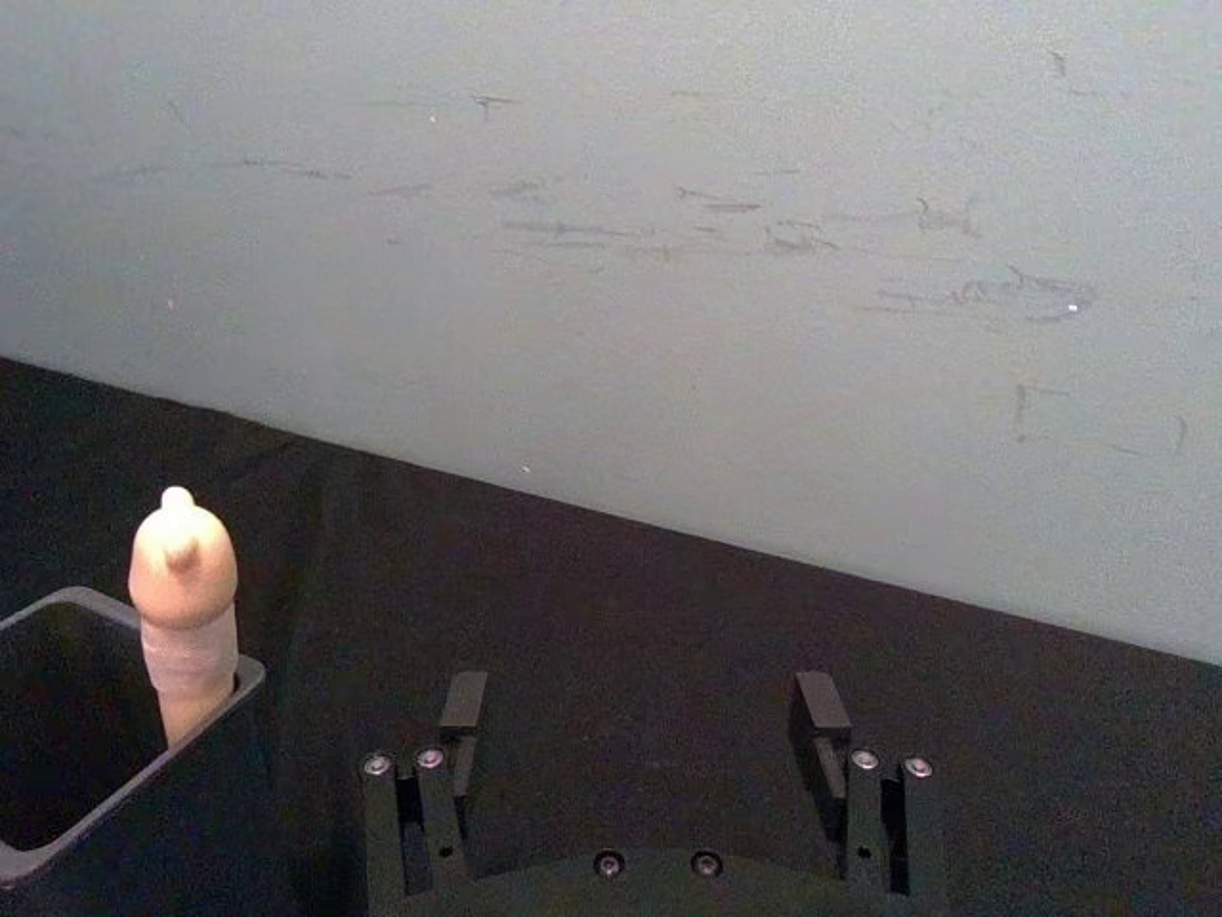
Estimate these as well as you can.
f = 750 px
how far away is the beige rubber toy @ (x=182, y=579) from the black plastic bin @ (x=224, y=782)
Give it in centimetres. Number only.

4.8

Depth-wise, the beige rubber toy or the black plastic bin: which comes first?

beige rubber toy

